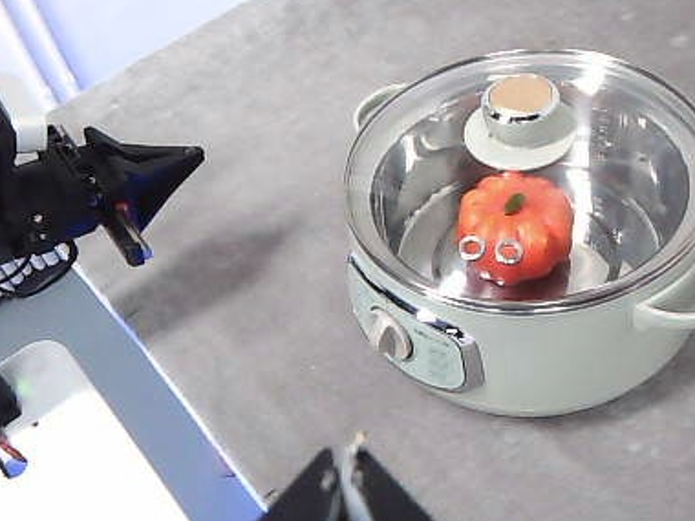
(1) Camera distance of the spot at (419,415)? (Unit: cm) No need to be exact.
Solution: Close to 59 centimeters.
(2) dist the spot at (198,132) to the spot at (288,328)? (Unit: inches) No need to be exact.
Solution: Somewhere around 11 inches.
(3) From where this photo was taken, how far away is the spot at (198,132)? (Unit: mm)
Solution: The spot at (198,132) sits about 846 millimeters away.
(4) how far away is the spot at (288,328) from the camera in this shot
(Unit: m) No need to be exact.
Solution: I'd say 0.66 meters.
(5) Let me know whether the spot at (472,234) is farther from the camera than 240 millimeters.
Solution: Yes
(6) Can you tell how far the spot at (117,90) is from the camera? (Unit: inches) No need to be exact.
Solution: Estimated at 36 inches.
